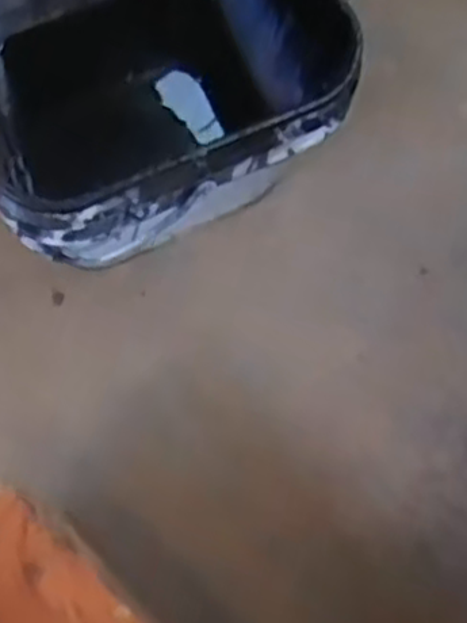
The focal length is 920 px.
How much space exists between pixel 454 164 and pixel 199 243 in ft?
0.636

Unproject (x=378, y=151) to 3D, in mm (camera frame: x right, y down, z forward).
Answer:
(103, -114, 658)

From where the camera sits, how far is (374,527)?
24.28 inches

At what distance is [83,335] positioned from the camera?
0.602 meters

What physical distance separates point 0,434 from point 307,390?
7.80 inches

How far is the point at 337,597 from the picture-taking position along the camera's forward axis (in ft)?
2.010

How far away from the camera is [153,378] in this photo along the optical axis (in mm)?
606

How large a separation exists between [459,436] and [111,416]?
8.61 inches

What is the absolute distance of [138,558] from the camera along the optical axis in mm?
598

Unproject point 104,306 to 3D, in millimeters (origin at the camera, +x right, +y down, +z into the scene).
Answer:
(-84, -3, 605)

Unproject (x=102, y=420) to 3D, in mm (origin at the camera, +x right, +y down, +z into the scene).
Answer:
(-84, 68, 599)

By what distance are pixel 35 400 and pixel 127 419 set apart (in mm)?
60

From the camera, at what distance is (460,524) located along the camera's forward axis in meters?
0.617

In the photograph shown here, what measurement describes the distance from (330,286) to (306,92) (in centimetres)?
14.2

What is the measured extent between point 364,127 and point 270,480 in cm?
25.0

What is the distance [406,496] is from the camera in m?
0.618

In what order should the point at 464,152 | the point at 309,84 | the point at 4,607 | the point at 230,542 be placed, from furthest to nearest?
the point at 464,152 > the point at 230,542 > the point at 309,84 > the point at 4,607

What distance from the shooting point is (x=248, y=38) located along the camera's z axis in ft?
2.005

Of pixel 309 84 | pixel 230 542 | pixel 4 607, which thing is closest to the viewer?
pixel 4 607

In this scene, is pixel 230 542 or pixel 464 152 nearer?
pixel 230 542

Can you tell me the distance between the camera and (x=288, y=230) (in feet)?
2.075

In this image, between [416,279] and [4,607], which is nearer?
[4,607]

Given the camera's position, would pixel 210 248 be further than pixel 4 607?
Yes
